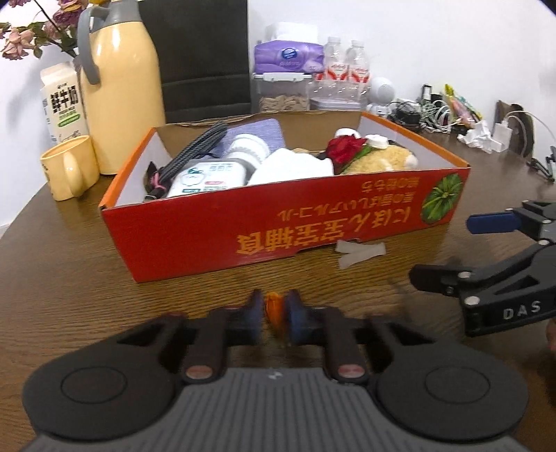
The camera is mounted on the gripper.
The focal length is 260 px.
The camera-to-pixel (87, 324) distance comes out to 5.9 inches.
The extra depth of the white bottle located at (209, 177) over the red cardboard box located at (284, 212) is 1.2 inches.
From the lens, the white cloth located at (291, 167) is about 8.9 inches away.
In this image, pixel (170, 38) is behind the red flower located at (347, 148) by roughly 4.6 inches.
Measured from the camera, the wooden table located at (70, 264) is 7.8 inches away.
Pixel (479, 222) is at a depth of 7.5 inches.
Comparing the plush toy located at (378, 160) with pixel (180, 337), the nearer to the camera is pixel (180, 337).
